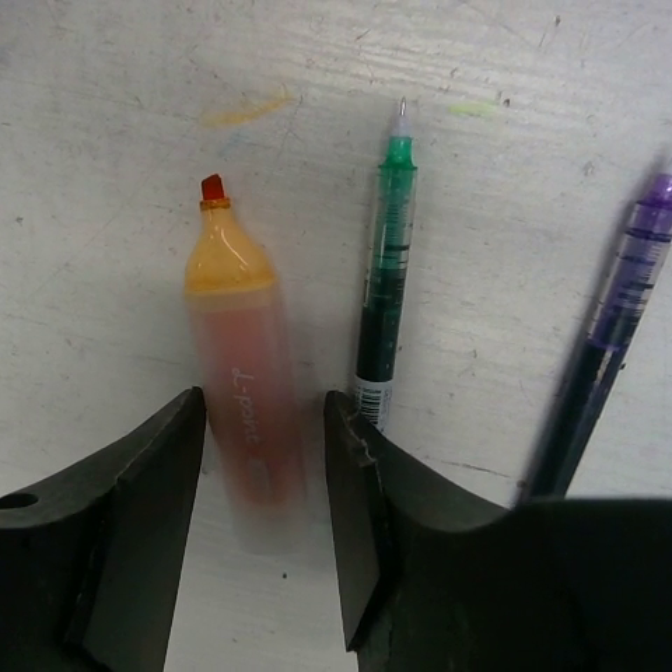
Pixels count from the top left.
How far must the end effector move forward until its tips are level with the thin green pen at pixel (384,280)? It's 1.2 centimeters.
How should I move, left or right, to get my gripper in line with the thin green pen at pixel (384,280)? Pretty sure it's right.
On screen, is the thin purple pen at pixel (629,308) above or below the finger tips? In the picture, the thin purple pen at pixel (629,308) is above the finger tips.
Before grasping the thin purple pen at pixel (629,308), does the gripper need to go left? No
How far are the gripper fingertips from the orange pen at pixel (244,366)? Close to 1.5 centimeters.
